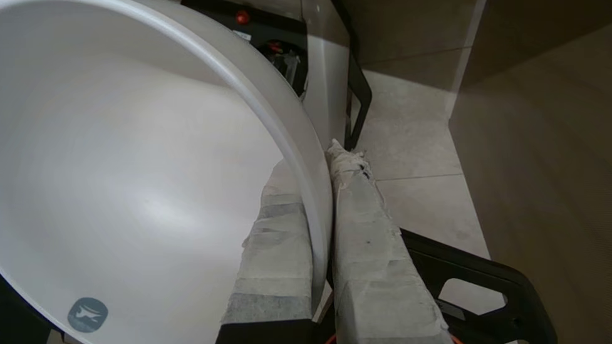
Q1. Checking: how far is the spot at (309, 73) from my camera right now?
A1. Approximately 80.0 cm

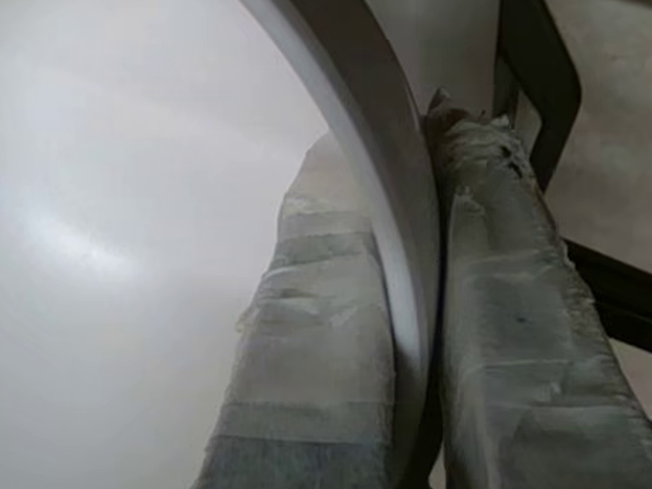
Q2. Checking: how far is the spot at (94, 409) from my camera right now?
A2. Approximately 20.0 cm

